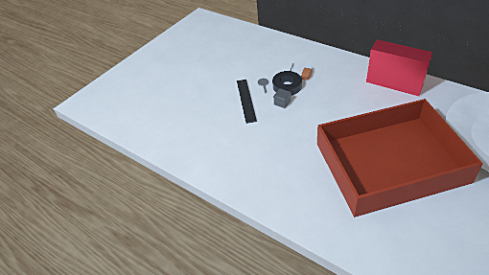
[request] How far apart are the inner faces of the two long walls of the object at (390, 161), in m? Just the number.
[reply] 0.159
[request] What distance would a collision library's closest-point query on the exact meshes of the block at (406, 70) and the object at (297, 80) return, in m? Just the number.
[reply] 0.145
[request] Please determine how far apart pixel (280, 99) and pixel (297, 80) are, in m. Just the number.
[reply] 0.076
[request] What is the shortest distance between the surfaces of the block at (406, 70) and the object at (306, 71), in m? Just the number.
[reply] 0.125
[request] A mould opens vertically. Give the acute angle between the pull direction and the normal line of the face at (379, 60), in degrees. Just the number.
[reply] 90
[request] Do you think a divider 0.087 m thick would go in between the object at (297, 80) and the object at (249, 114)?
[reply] no
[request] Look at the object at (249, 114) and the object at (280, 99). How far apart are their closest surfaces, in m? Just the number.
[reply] 0.045
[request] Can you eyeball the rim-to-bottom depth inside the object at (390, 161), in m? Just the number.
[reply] 0.049
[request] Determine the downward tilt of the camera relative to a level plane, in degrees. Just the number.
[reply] 47
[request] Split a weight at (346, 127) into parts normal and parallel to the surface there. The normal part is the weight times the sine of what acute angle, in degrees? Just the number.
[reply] 0
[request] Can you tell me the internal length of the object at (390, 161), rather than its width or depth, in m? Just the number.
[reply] 0.213
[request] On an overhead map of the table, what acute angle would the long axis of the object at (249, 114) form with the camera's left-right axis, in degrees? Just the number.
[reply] 81
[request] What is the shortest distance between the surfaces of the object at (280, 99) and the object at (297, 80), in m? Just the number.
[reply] 0.008
